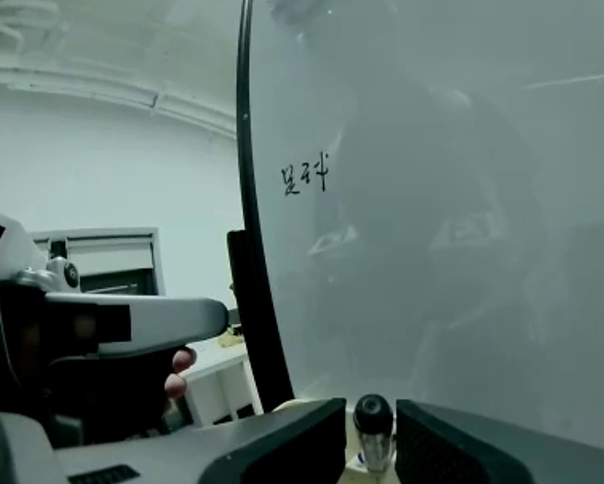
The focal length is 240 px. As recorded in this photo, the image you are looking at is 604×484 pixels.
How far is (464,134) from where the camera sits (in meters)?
0.118

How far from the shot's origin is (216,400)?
186.2 cm

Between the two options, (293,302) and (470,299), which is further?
(293,302)

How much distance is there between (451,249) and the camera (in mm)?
120

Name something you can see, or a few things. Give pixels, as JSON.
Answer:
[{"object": "whiteboard marker", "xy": [368, 449]}]

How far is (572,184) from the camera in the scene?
7.7 centimetres

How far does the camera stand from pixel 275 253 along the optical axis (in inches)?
8.42

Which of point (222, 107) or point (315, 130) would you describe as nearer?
point (315, 130)

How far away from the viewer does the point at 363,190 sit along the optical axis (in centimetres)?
16.0

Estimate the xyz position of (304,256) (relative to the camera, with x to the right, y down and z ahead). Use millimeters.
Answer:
(2, 11, 193)

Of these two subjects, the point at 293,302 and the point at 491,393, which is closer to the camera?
the point at 491,393

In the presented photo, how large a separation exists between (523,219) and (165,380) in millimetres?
238

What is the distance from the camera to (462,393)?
0.107 metres

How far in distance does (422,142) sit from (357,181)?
0.163 ft

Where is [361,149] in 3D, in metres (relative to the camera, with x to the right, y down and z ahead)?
(0.038, -0.065, 0.162)

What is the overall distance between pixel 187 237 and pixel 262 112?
223.3cm

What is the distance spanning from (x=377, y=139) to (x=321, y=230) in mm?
75

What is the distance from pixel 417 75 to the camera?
0.137 meters
